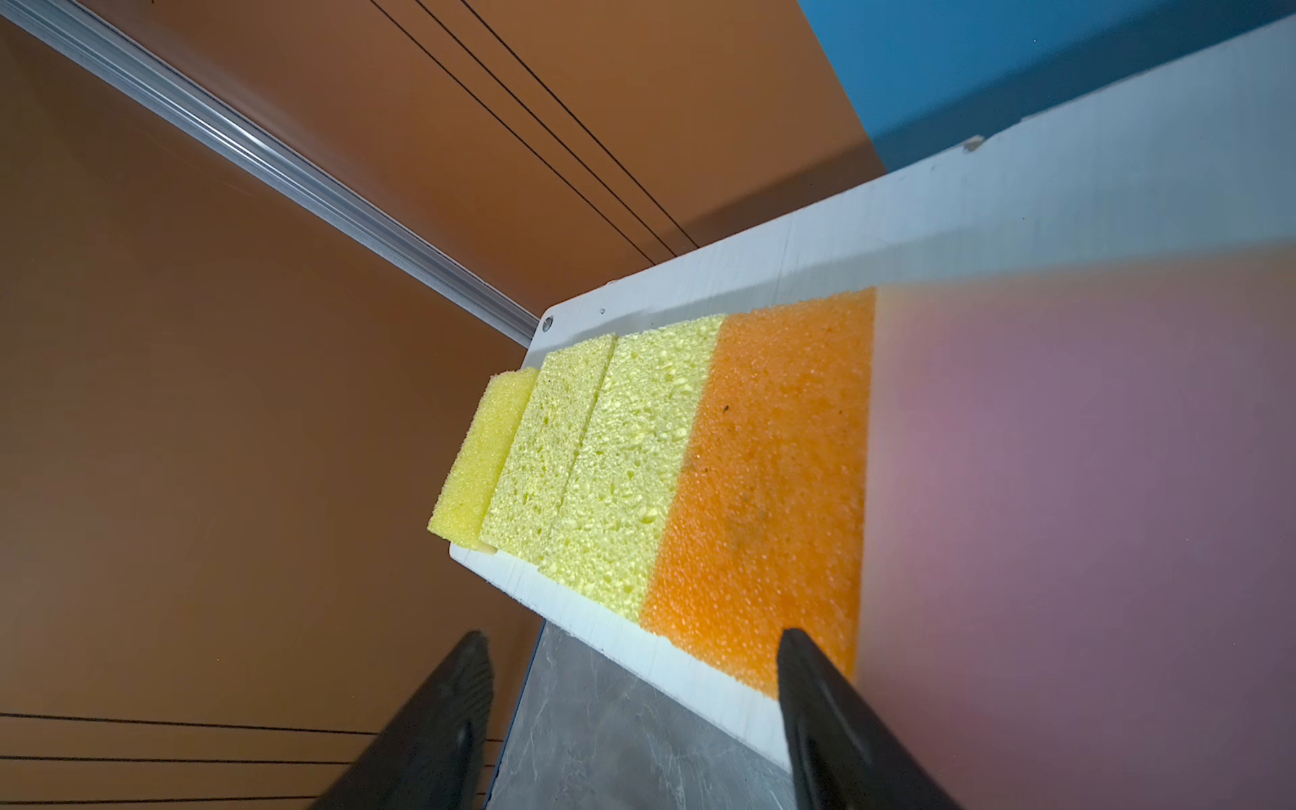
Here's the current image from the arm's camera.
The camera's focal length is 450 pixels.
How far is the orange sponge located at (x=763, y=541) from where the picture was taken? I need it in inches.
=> I'd say 5 in.
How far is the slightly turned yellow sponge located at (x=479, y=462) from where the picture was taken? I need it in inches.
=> I'd say 12 in.
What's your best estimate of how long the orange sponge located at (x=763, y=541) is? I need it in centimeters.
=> Around 11 cm, longest side.
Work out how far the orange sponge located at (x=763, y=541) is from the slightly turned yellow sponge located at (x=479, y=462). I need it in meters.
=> That's roughly 0.22 m.
